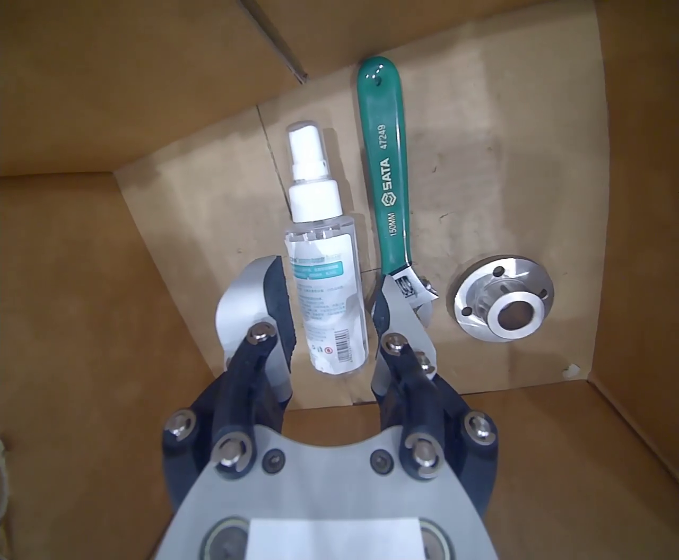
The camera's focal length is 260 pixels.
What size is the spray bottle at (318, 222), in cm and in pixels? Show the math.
Physical size: about 13.3 cm
Edges: (307, 121), (336, 374)
Size in pixels = sqrt((336 - 307)^2 + (374 - 121)^2) = 255 px
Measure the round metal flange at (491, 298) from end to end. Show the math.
Physical size: about 5.6 cm
Edges: (453, 298), (553, 298)
Size in pixels = 553 - 453 = 100 px
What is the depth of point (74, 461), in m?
0.118
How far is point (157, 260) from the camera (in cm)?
18.7
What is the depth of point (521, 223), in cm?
13.5
